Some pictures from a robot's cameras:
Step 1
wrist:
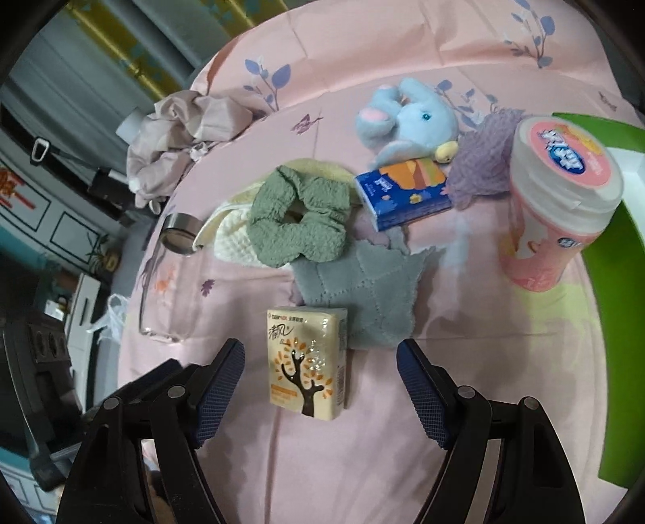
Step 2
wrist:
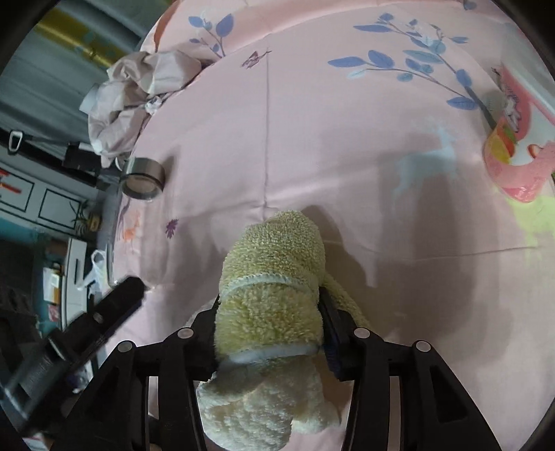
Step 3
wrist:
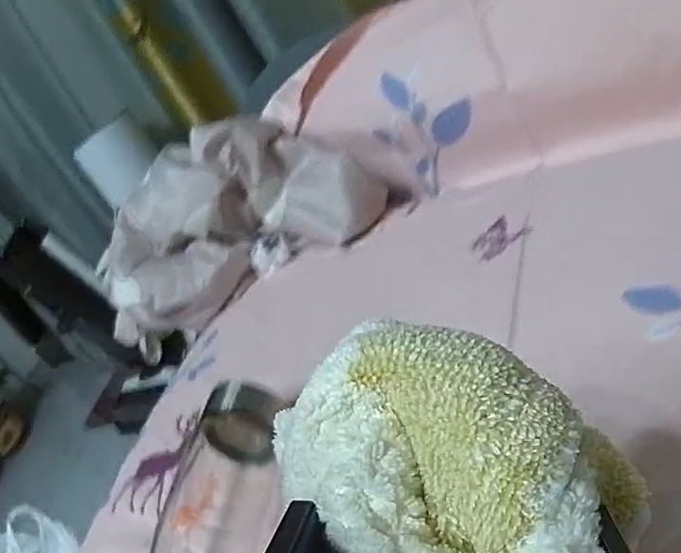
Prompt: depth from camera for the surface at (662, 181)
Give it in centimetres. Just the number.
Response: 42.2

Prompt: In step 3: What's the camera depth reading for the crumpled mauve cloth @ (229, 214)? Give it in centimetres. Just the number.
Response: 65.4

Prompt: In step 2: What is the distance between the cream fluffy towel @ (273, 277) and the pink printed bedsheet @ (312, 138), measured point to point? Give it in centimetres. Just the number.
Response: 12.7

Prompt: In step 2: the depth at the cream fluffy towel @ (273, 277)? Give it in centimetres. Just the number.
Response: 8.6

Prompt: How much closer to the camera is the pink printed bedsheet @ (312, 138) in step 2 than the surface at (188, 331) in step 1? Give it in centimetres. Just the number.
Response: 10.6

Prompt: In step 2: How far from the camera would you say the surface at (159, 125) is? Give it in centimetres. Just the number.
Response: 34.1

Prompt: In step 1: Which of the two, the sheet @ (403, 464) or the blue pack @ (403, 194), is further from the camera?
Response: blue pack

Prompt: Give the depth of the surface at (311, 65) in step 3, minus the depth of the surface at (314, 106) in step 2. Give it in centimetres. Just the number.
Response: 48.8

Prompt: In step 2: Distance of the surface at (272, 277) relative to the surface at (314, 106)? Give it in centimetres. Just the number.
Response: 16.4

